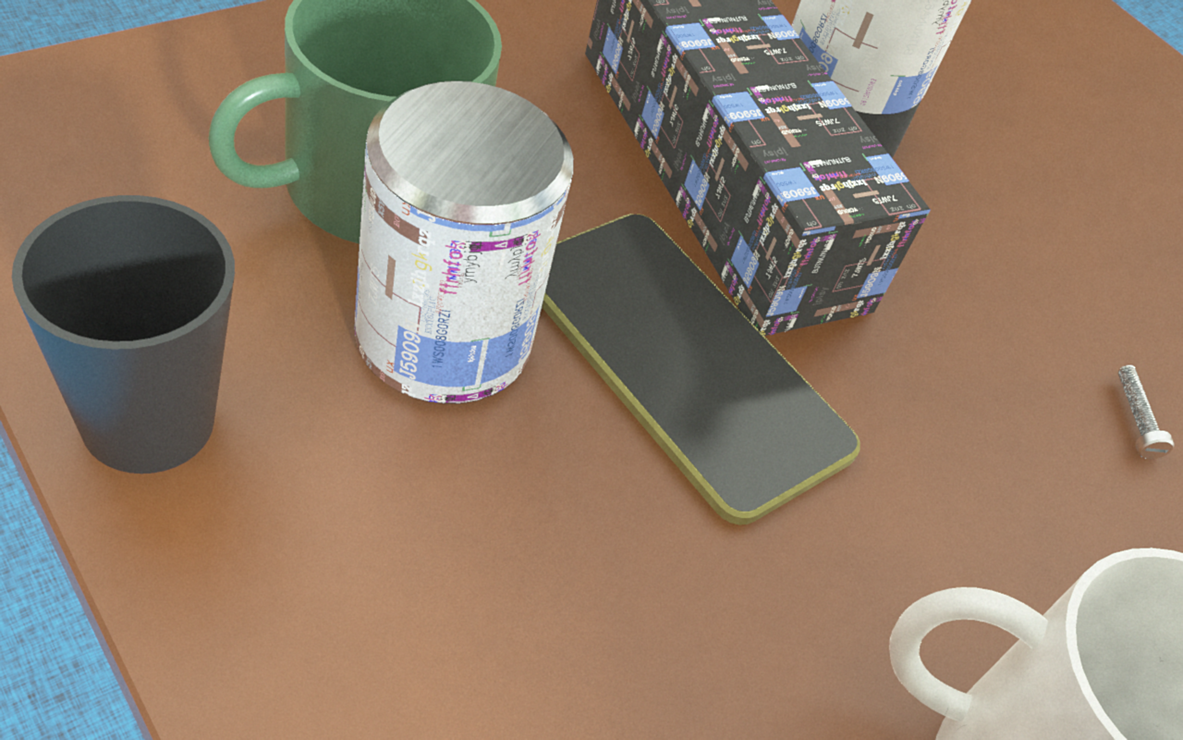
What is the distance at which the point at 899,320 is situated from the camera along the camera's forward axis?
58.2cm

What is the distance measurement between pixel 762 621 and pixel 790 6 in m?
0.413

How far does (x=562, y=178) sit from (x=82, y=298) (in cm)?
17.6

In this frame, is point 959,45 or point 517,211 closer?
point 517,211

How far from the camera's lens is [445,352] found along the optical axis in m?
0.471

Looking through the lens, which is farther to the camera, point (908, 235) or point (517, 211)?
point (908, 235)

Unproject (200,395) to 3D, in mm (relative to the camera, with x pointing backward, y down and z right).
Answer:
(-432, 9, -137)

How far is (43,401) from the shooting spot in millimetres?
467

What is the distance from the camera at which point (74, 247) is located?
425 mm

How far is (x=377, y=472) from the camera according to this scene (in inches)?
18.70

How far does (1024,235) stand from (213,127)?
403 millimetres

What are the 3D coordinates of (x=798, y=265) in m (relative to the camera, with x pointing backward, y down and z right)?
(-0.523, -0.044, 0.087)

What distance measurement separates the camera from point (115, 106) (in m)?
0.573

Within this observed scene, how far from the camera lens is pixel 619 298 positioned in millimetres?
545

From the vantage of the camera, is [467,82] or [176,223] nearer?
[176,223]

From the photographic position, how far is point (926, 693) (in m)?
0.428

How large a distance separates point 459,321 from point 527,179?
61 millimetres

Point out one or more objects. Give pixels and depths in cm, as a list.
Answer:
- mug [341,113]: 49.5 cm
- bolt [1144,417]: 55.7 cm
